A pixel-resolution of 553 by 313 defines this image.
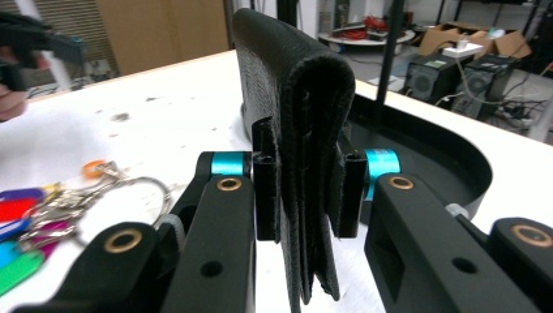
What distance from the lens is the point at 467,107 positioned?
1461 millimetres

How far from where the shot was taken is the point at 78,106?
46.3 centimetres

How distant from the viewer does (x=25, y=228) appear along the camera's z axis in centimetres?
24.2

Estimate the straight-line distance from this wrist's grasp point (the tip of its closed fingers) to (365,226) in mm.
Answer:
152

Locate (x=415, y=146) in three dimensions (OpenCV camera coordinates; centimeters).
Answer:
(16.2, -1.1, 32.9)

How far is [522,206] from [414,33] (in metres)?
3.054

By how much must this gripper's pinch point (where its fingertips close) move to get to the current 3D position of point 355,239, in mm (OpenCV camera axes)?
(55, 61, 117)

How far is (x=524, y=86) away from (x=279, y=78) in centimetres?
256.7

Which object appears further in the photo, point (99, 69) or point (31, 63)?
point (99, 69)

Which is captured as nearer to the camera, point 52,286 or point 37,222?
point 52,286

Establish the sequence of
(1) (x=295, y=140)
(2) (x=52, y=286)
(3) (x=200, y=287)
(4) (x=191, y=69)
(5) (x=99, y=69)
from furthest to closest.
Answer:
(5) (x=99, y=69) → (4) (x=191, y=69) → (2) (x=52, y=286) → (1) (x=295, y=140) → (3) (x=200, y=287)

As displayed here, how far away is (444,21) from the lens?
275.0cm

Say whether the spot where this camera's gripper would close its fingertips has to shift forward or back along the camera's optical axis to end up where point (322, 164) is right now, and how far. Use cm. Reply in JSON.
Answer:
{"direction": "back", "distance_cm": 2.6}

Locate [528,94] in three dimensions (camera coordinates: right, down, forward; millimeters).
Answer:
(1652, -402, 1841)

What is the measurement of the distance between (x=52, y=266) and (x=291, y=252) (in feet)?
0.738

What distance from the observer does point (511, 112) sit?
1.604 meters

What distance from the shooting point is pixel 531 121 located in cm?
152.5

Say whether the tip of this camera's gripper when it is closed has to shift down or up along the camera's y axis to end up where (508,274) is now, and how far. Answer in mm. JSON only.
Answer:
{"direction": "down", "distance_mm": 17}

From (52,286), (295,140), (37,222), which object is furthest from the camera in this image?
(37,222)

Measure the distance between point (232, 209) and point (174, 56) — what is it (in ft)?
6.484

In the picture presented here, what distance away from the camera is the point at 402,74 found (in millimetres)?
2269

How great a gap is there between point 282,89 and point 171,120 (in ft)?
1.214

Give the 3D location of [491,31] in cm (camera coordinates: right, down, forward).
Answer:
(153.7, -88.9, 201.3)

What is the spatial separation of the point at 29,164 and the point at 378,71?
98.12 inches

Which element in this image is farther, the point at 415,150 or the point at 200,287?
the point at 415,150

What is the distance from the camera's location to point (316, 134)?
0.084 metres

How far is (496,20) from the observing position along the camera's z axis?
2390 millimetres
